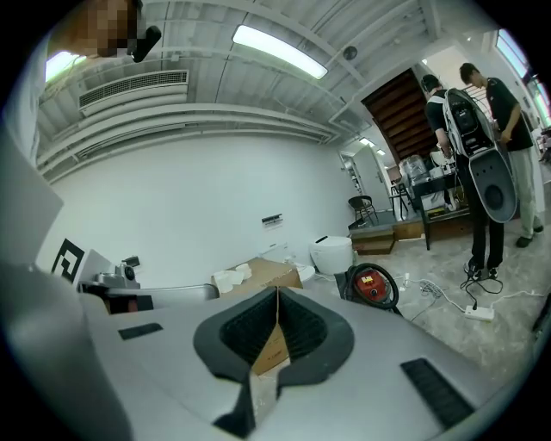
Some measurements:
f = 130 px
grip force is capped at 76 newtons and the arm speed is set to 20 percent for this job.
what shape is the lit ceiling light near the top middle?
a long rectangle
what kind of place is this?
it's an indoor workspace with white walls and a grey floor.
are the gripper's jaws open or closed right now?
they look closed at the tips
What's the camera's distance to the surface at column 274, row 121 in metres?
1.78m, roughly.
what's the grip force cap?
76 newtons
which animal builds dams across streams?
the beaver
